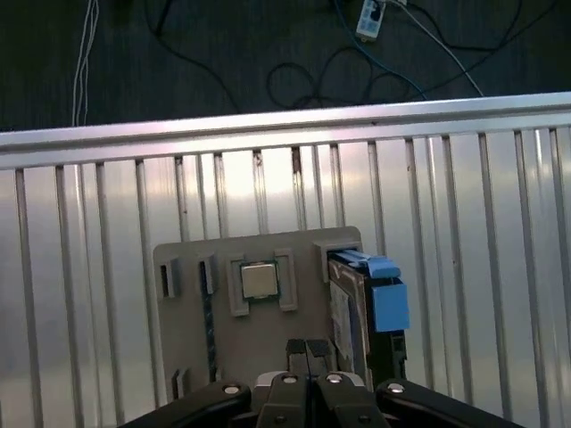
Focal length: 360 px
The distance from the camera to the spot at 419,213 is 0.37 m.
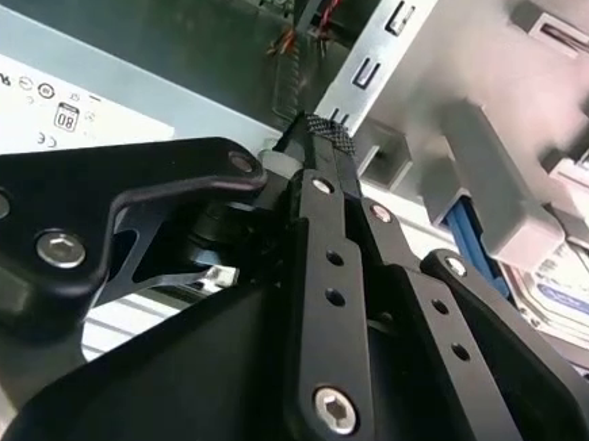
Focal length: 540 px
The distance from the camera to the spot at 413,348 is 0.09 m.
